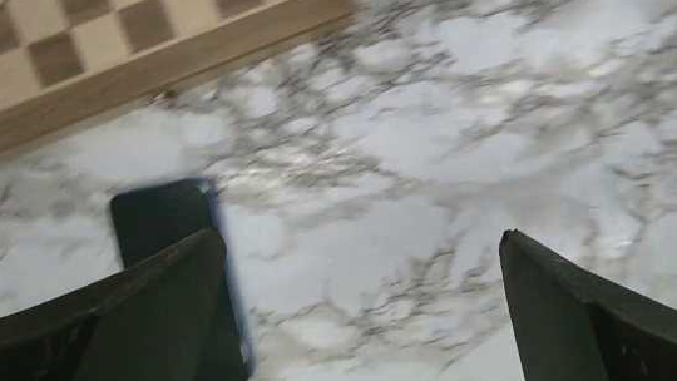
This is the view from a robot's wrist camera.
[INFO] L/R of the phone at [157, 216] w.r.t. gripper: left
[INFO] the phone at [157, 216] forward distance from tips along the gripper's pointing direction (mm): 112
